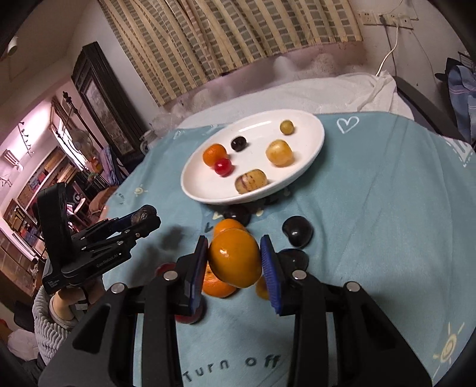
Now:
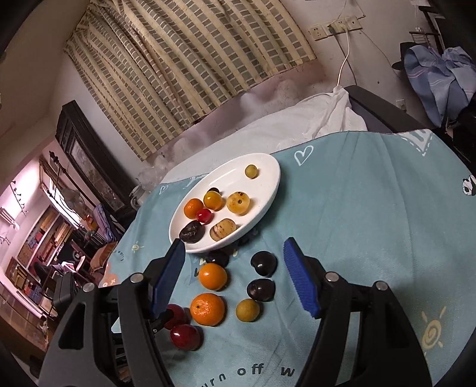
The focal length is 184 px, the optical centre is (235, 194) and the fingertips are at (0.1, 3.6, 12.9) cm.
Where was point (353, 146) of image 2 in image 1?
[403, 130]
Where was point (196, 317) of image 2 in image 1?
[204, 285]
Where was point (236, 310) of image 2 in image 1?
[257, 283]
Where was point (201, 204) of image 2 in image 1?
[224, 151]
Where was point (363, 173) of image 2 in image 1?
[414, 159]
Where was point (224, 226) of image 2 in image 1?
[255, 178]
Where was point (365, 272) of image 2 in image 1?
[413, 266]
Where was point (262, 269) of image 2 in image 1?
[296, 238]
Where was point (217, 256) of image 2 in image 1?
[238, 212]
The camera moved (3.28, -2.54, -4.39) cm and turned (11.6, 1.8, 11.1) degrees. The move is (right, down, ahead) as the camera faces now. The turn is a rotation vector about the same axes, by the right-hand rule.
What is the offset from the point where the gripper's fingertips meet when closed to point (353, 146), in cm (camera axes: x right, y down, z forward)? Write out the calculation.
Same point in image 1: (403, 130)
Lens distortion: too large to triangulate
Estimated depth ≈ 23.8 cm
Right of the camera ≈ 18.4 cm
Down from the camera ≈ -7.5 cm
From the fingertips = (right, down, depth) - fingertips = (18.4, -7.5, 23.8) - (0.1, 3.6, 12.9) = (18.3, -11.1, 10.9) cm
Between the fingers? no
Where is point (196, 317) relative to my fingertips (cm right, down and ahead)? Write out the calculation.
Same point in image 1: (204, 285)
Lens distortion: too large to triangulate
Estimated depth ≈ 18.2 cm
Right of the camera ≈ -4.7 cm
Down from the camera ≈ 14.9 cm
From the fingertips = (right, down, depth) - fingertips = (-4.7, 14.9, 18.2) - (0.1, 3.6, 12.9) = (-4.8, 11.3, 5.3) cm
Between the fingers? no
